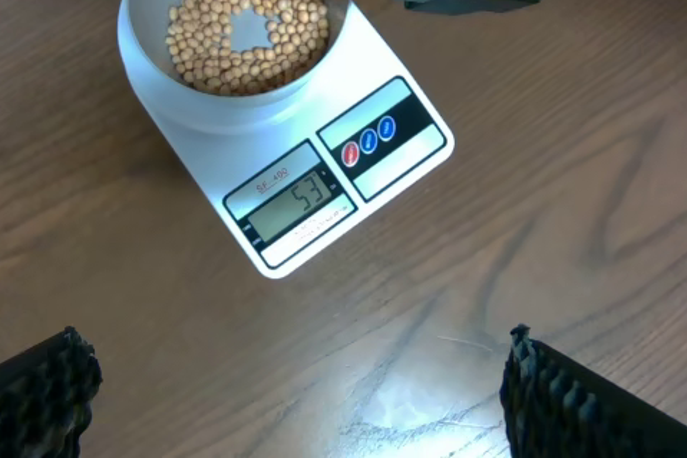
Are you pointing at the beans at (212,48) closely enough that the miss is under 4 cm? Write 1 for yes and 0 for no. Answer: 0
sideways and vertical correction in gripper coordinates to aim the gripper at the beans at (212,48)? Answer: Left 5.4 cm, up 3.1 cm
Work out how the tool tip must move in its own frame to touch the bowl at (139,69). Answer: Left 8.9 cm, up 2.5 cm, forward 18.6 cm
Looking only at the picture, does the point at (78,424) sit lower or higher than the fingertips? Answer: Lower
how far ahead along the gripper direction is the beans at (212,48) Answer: 22.0 cm
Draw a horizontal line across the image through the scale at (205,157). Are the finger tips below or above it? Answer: Below
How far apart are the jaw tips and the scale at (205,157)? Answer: 21.4 cm
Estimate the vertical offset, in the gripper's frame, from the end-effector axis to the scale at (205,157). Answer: Down 3.2 cm
